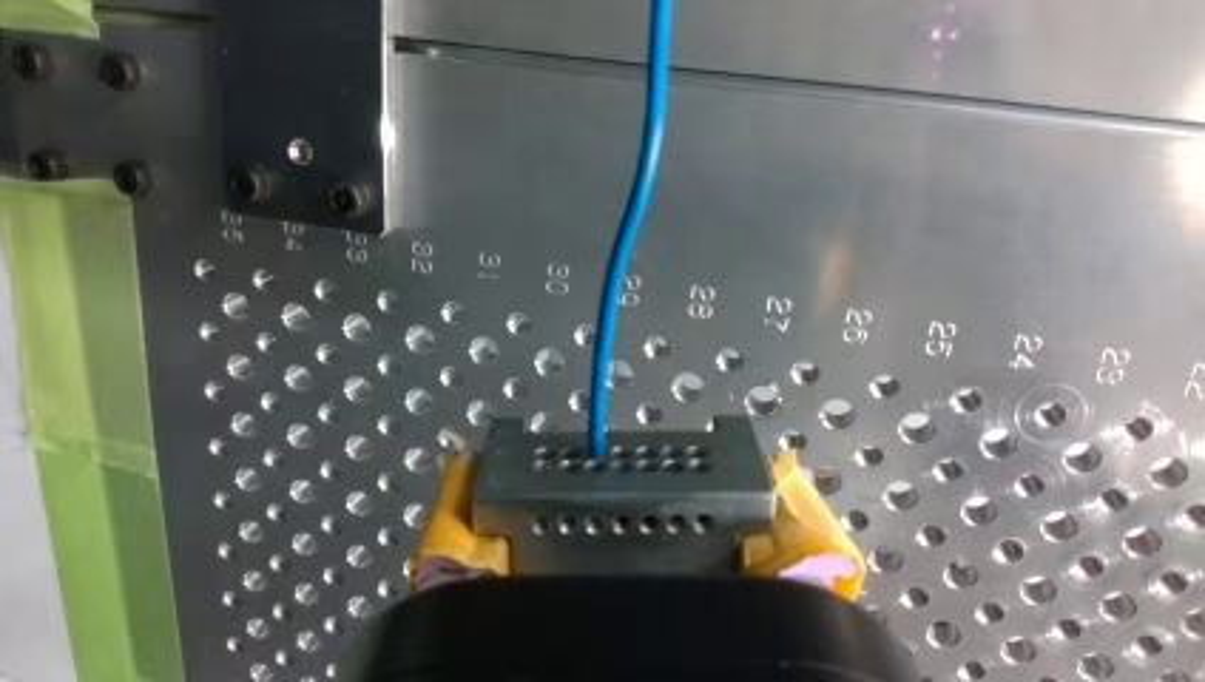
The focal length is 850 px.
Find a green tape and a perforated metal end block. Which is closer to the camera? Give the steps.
Green tape: pixel (63, 220), depth: about 26.6 cm
Perforated metal end block: pixel (649, 510), depth: about 11.3 cm
Compare the depths: 11.3 < 26.6
Closer: perforated metal end block
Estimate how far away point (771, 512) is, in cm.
11.4
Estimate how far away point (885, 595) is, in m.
0.24
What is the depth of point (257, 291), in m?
0.26
